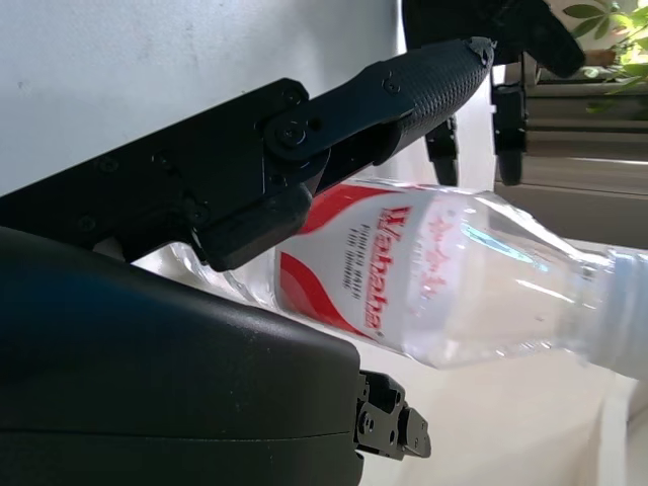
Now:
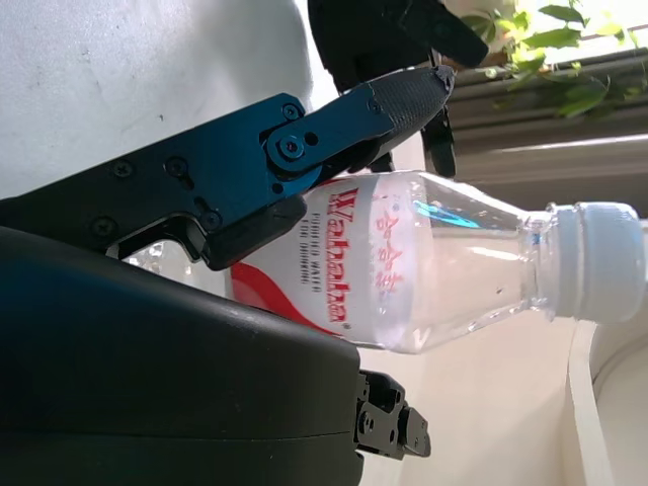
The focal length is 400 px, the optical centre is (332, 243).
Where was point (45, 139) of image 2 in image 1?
[143, 106]
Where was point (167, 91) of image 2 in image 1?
[255, 69]
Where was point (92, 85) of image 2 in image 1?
[190, 59]
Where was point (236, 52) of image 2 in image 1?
[326, 34]
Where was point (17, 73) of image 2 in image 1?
[131, 45]
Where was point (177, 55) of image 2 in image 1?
[270, 34]
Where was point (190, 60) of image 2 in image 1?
[282, 39]
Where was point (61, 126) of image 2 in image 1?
[158, 95]
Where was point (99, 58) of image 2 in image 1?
[200, 33]
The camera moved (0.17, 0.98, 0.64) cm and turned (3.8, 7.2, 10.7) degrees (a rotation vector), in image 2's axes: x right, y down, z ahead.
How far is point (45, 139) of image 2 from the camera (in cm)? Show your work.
Match in image 1: (143, 106)
Lens distortion: small
Without the rotation = (143, 106) rotated by (-3.8, -7.2, -10.7) degrees = (60, 170)
Disparity in y = 170 - 139 = 31 px
Pixels from centre = 170 - 243 = -73 px
Depth = (focal length × move down - pixels from centre × move ahead) / disparity = (400 × 0.98 - (-73) × 0.64) / 31 = (392 - (-46.72)) / 31 = 438.72 / 31 = 14.2 cm
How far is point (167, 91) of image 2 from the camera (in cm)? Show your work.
Match in image 1: (255, 69)
Lens distortion: small
Without the rotation = (255, 69) rotated by (-3.8, -7.2, -10.7) degrees = (175, 116)
Disparity in y = 116 - 91 = 25 px
Pixels from centre = 116 - 243 = -127 px
Depth = (focal length × move down - pixels from centre × move ahead) / disparity = (400 × 0.98 - (-127) × 0.64) / 25 = (392 - (-81.28)) / 25 = 473.28 / 25 = 18.9 cm
